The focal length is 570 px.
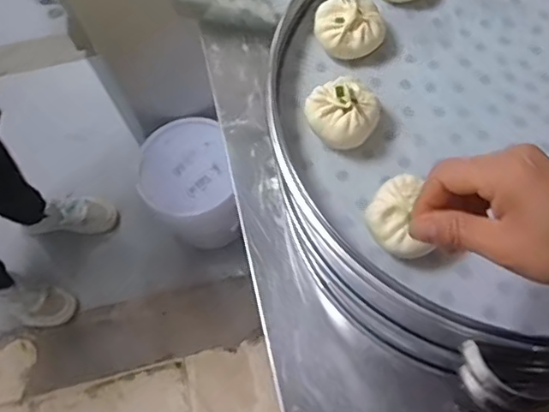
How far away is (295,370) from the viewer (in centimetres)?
60.8

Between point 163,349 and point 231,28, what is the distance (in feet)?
2.903

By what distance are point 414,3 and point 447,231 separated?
0.349 metres

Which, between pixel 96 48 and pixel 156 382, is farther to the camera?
pixel 156 382

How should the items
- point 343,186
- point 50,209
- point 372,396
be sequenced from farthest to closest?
point 50,209 > point 372,396 > point 343,186

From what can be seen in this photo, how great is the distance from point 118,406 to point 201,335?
23.2 centimetres

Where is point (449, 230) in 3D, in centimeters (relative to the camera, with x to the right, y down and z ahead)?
(10.4, 1.5, 33.0)

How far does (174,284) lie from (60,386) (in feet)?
1.074

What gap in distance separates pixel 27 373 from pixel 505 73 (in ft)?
4.161

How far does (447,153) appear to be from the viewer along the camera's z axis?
51.2 centimetres

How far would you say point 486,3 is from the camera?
0.581m

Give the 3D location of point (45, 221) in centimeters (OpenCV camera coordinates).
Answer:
(-55.8, 3.3, 147.7)

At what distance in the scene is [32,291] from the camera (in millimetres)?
1443

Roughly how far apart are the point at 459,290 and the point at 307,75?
254 mm

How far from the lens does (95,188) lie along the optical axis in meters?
1.588

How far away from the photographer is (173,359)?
139.6 centimetres

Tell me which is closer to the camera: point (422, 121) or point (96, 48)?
point (422, 121)

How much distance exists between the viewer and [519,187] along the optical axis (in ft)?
0.971

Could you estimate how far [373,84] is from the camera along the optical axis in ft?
1.812

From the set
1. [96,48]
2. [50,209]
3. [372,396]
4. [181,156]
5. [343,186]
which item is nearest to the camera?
[343,186]

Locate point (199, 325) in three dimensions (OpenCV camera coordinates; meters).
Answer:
(-0.173, 0.285, 1.421)

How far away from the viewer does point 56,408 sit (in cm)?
136.3
